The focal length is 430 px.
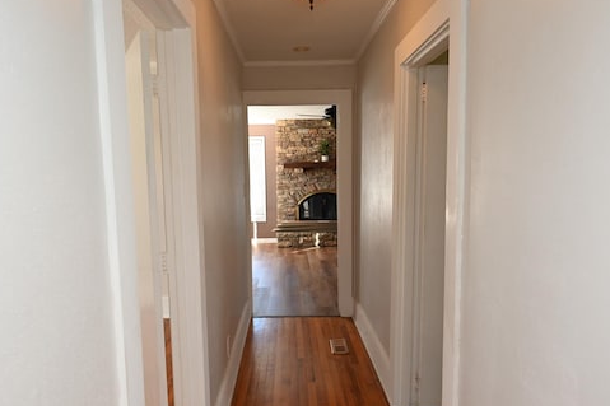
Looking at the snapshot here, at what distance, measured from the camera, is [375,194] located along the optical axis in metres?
3.19

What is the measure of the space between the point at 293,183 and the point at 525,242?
7767 mm

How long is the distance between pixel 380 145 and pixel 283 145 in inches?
233

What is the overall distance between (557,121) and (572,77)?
0.10 m

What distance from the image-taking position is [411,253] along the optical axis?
96.1 inches

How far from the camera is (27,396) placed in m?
0.62

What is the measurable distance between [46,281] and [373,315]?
114 inches

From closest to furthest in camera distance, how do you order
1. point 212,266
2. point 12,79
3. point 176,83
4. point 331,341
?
1. point 12,79
2. point 176,83
3. point 212,266
4. point 331,341

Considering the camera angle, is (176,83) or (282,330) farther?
(282,330)

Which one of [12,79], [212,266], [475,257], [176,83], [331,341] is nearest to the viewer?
[12,79]

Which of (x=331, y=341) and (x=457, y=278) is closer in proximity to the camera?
(x=457, y=278)

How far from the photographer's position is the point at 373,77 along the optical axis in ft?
10.7

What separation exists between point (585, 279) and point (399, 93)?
1729 millimetres

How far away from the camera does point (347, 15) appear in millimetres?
2849

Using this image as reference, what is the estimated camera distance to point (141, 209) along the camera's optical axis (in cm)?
177

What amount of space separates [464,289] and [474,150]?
0.49 meters

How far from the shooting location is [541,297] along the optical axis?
1.07 m

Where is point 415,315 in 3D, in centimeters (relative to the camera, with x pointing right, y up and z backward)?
(64, -65, -248)

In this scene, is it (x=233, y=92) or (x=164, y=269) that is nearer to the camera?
(x=164, y=269)

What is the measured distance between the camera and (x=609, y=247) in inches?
33.1

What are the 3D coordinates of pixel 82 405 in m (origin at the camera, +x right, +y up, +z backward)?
(-0.42, -0.38, -0.78)

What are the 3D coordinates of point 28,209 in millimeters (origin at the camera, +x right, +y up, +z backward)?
(-427, -10, -645)

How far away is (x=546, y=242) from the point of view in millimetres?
1052
